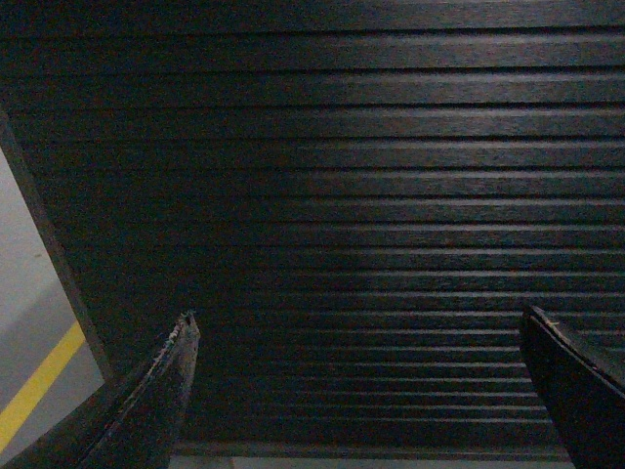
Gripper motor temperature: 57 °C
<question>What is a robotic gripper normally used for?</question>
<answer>Grasping and moving objects</answer>
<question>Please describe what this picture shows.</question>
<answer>The picture shows a large, dark surface with horizontal grooves between two dark gripper fingers, with a pale grey area and a yellow stripe at the left.</answer>
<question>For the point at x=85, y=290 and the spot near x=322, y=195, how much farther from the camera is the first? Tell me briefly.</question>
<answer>Close to 1.9 in.</answer>
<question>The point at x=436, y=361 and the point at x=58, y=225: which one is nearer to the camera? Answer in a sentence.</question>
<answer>That's the point at x=58, y=225.</answer>
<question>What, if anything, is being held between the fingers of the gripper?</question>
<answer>The gripper is not holding anything between its fingers.</answer>
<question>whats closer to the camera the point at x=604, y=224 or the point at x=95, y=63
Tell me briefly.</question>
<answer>The point at x=95, y=63, it seems.</answer>
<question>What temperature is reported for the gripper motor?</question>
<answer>The reported gripper motor temperature is 57 °C.</answer>
